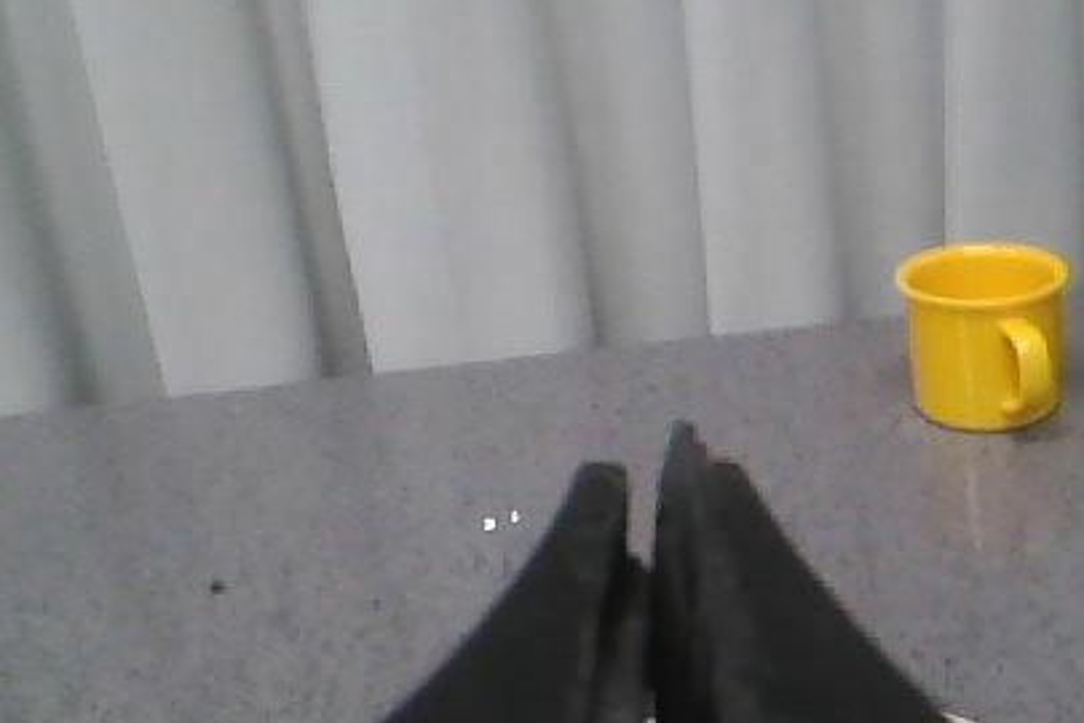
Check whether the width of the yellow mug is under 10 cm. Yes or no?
yes
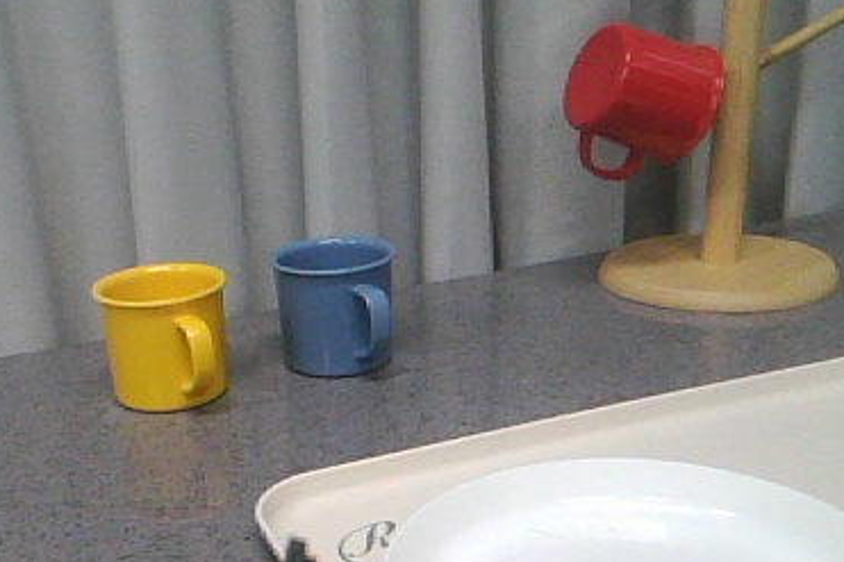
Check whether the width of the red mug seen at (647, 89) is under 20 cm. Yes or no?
yes
